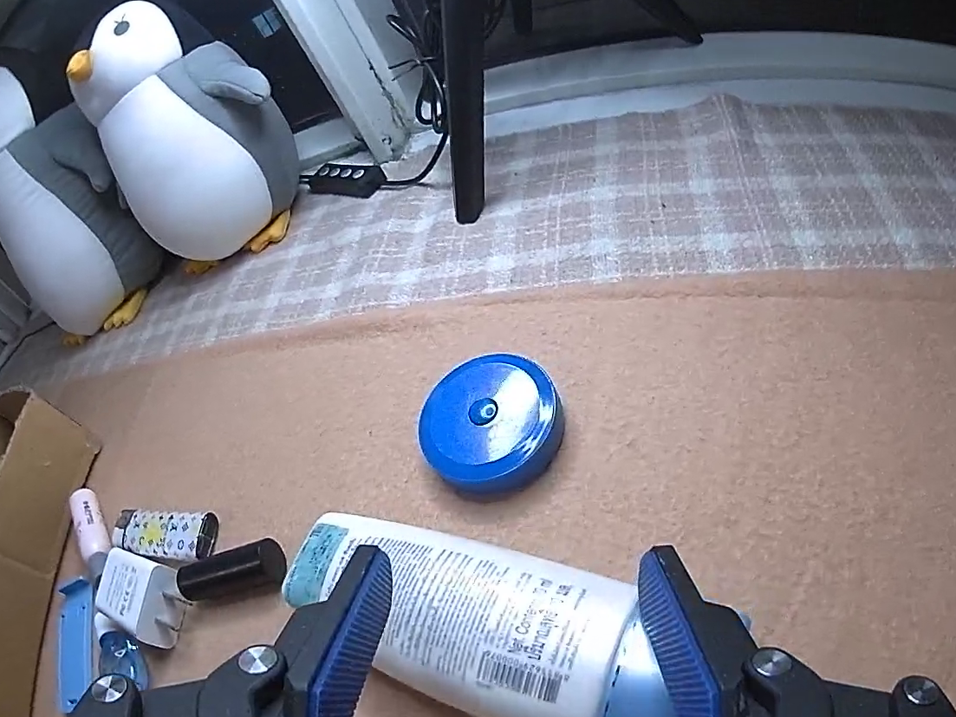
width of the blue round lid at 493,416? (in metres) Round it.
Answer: approximately 0.05 meters
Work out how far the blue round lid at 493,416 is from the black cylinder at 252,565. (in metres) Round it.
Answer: approximately 0.11 meters
